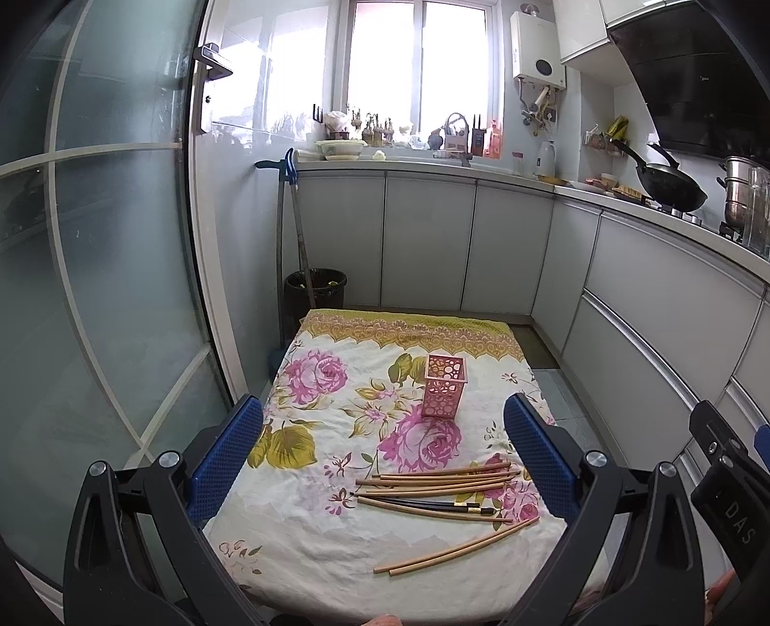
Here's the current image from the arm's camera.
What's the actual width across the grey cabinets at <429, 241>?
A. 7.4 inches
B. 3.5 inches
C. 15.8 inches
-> C. 15.8 inches
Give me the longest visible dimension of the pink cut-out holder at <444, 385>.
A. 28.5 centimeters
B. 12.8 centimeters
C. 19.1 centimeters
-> B. 12.8 centimeters
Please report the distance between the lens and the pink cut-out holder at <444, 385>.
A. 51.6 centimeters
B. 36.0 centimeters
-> A. 51.6 centimeters
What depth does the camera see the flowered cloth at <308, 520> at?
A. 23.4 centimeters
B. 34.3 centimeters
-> B. 34.3 centimeters
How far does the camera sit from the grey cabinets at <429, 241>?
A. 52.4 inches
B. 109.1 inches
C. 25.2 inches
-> A. 52.4 inches
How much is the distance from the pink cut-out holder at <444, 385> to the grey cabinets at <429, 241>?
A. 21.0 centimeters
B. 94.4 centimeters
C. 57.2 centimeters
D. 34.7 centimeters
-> B. 94.4 centimeters
